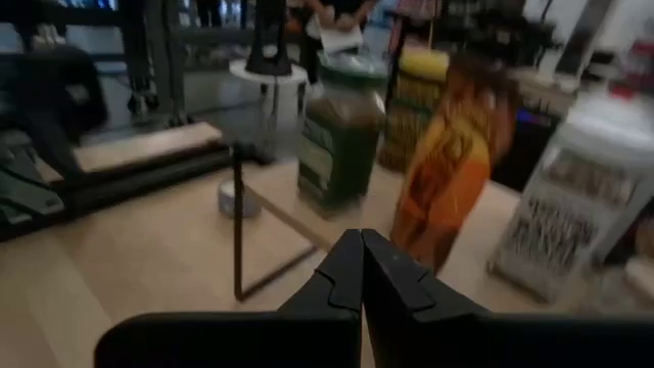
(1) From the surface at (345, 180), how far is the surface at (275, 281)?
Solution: Around 19.6 centimeters, point to point.
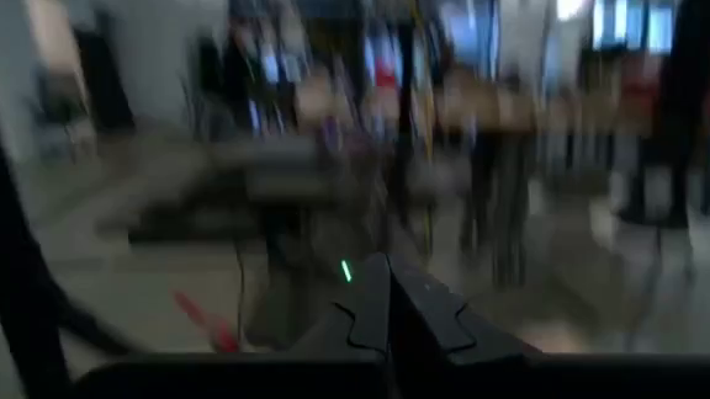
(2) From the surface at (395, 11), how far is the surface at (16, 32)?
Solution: Around 314.9 centimeters, point to point.
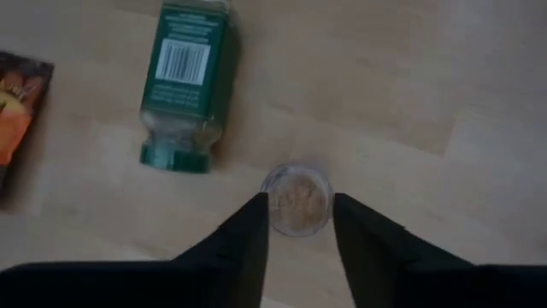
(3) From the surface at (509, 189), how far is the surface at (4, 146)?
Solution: Around 35.6 centimeters, point to point.
